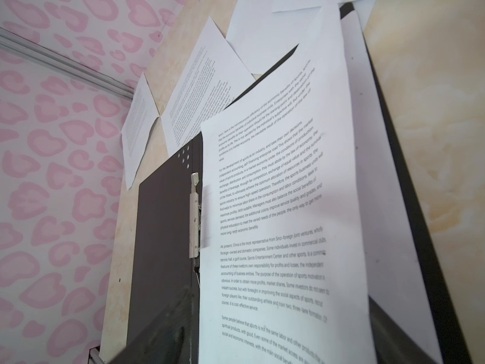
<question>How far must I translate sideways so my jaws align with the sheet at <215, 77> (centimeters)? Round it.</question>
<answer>8 cm to the left or so.</answer>
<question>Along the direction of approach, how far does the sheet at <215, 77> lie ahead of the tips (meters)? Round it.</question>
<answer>0.27 m from the fingertips.</answer>
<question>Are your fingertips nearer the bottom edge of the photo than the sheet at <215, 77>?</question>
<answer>Yes.</answer>
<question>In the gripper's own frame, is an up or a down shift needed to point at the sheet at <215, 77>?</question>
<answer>The gripper should go up.</answer>
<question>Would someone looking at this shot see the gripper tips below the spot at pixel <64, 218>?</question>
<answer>Yes.</answer>
